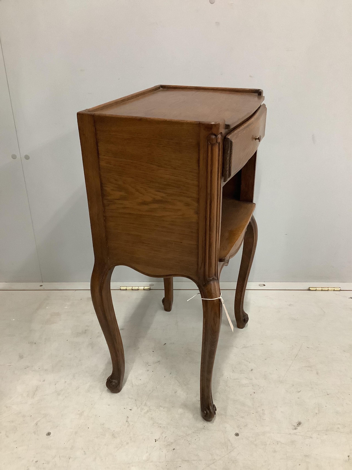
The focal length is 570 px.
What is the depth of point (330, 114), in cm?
167.2
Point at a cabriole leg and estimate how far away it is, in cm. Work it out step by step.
Location: (209, 345)
Edge pixels: (206, 420), (212, 281)
Span in pixels = √((212 - 206)² + (420 - 281)²) = 139 px
Physical span ≈ 31.2 cm
Distance from the camera = focal length · physical span / span in pixels = 570 · 31.2 / 139 = 127.9 cm
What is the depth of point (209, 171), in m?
1.13
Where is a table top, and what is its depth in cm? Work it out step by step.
Location: (187, 105)
Edge pixels: (87, 110), (262, 102)
Span in pixels = √((262 - 87)² + (110 - 102)²) = 175 px
Physical span ≈ 40.0 cm
Distance from the camera = focal length · physical span / span in pixels = 570 · 40.0 / 175 = 130.3 cm
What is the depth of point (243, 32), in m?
1.57
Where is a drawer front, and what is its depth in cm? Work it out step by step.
Location: (243, 143)
Edge pixels: (223, 177), (265, 106)
Span in pixels = √((265 - 223)² + (177 - 106)²) = 82 px
Physical span ≈ 17.4 cm
Distance from the camera = focal length · physical span / span in pixels = 570 · 17.4 / 82 = 121.0 cm
